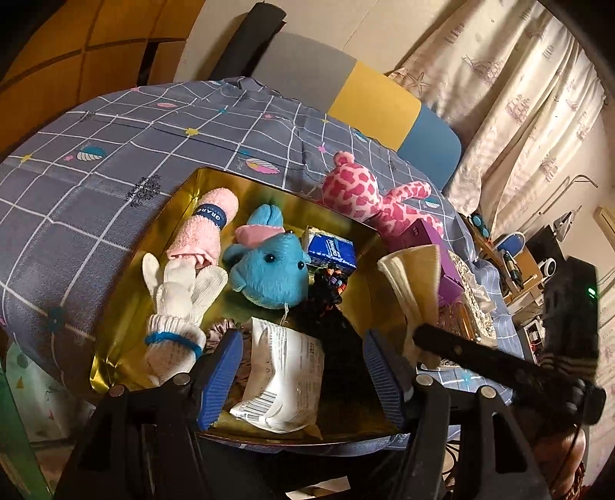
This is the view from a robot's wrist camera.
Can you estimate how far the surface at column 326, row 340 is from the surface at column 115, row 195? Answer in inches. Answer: 12.6
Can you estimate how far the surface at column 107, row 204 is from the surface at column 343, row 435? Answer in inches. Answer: 14.8
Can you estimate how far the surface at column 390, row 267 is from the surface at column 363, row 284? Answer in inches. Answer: 6.6
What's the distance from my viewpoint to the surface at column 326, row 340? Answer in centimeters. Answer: 22.2
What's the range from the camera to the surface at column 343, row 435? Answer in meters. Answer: 0.181
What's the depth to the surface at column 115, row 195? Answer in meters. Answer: 0.230
